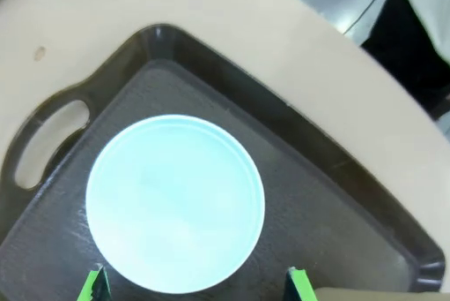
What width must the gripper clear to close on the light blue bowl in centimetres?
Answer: 11
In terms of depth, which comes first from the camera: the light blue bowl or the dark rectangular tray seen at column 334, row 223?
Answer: light blue bowl
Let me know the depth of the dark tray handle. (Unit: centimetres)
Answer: 22
